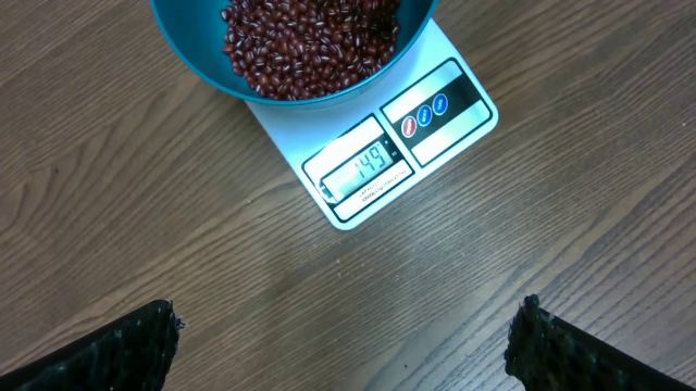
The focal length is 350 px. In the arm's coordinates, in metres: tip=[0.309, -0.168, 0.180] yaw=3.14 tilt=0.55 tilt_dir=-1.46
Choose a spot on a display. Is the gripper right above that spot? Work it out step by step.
Display: at (369, 166)
Going straight down, the gripper lands at: (365, 259)
Error right in the picture ≈ 0.003 m
Error up in the picture ≈ 0.071 m
Picture right, in the arm's axes = (cos(yaw), sin(yaw)) = (cos(3.14), sin(3.14)) = (-1.000, 0.002)
Picture up, in the arm's axes = (-sin(yaw), cos(yaw)) = (-0.002, -1.000)
Move = error right × picture right + error up × picture up = 0.003 × (-1.000, 0.002) + 0.071 × (-0.002, -1.000) = (-0.003, -0.071) m
New position = tip + move = (0.309, -0.168) + (-0.003, -0.071) = (0.306, -0.239) m
Length of the move = √((-0.003)² + (-0.071)²) = 0.071 m
Lined up (within 0.02 m)? 0.071 ≥ 0.02, so no
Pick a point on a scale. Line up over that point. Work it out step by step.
Scale: at (457, 121)
Going straight down, the gripper lands at: (365, 259)
Error right in the picture ≈ 0.070 m
Error up in the picture ≈ 0.106 m
Picture right, in the arm's axes = (cos(yaw), sin(yaw)) = (cos(3.14), sin(3.14)) = (-1.000, 0.002)
Picture up, in the arm's axes = (-sin(yaw), cos(yaw)) = (-0.002, -1.000)
Move = error right × picture right + error up × picture up = 0.070 × (-1.000, 0.002) + 0.106 × (-0.002, -1.000) = (-0.070, -0.106) m
New position = tip + move = (0.309, -0.168) + (-0.070, -0.106) = (0.239, -0.274) m
Length of the move = √((-0.070)² + (-0.106)²) = 0.127 m
Lined up already (within 0.02 m)? 0.127 ≥ 0.02, so no
